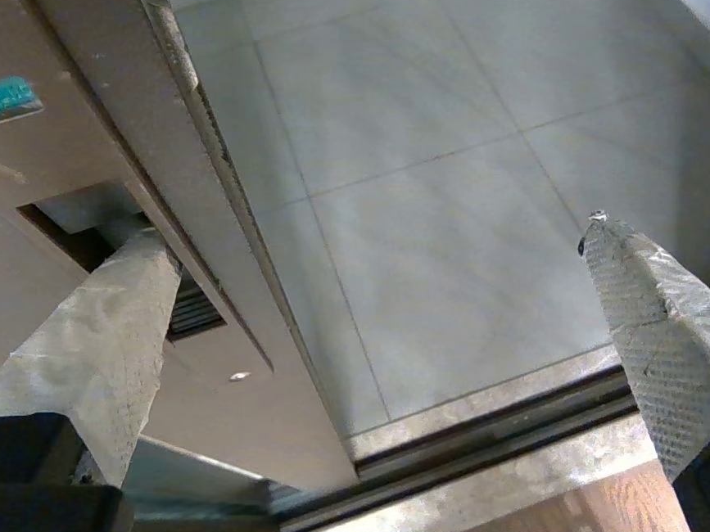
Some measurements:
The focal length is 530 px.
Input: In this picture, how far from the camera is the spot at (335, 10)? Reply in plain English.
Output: Roughly 1.73 m from the viewpoint.
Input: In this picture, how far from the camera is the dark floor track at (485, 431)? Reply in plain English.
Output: Roughly 1.19 m from the viewpoint.
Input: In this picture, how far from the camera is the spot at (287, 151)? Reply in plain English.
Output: Roughly 1.53 m from the viewpoint.
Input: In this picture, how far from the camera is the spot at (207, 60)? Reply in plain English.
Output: Roughly 1.66 m from the viewpoint.
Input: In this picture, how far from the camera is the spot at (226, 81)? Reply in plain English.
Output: Roughly 1.63 m from the viewpoint.
